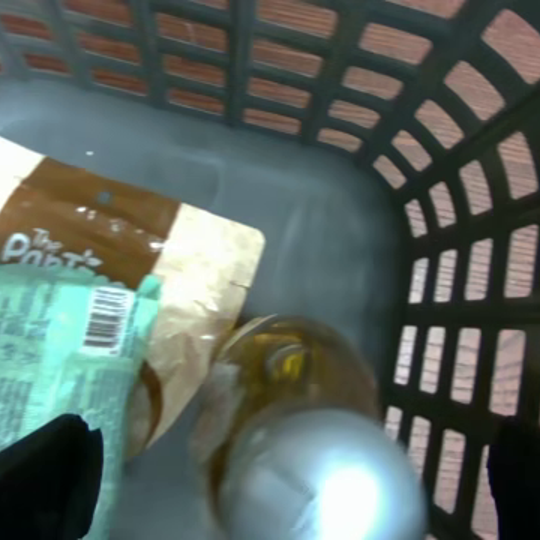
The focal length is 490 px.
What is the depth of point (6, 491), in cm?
6.8
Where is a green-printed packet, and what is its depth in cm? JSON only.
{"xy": [39, 354], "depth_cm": 18.4}
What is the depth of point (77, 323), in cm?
19.4
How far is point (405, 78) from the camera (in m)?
0.17
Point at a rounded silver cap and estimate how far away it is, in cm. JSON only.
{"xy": [323, 482], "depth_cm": 6.9}
